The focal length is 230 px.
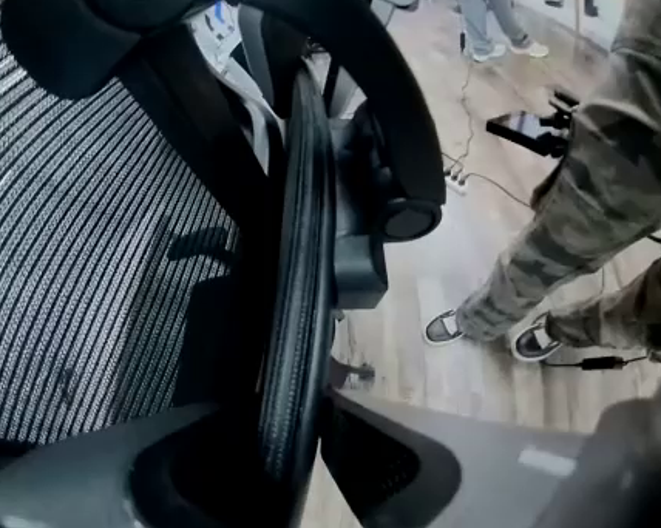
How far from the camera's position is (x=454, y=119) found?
118.9cm

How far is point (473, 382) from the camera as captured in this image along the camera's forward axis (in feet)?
2.32

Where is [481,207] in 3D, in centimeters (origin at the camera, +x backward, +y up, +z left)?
(-94.7, 24.7, -65.5)

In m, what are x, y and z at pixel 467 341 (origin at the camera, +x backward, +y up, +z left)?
(-0.773, -0.269, -0.497)

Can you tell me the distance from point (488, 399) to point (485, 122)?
132.6 cm

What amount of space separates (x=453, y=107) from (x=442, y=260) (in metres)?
1.01

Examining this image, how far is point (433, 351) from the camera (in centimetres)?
80.6

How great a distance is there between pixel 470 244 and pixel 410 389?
2.008 feet

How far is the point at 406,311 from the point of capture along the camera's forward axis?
906mm

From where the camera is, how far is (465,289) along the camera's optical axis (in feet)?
2.79

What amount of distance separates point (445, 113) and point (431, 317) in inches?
46.70

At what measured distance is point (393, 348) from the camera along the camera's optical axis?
86.5cm

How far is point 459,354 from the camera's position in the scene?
765 millimetres

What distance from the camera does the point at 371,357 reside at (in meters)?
0.88

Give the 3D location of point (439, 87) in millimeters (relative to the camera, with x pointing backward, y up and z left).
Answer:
(-1337, 1174, -758)

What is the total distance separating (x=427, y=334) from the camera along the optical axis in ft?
2.75
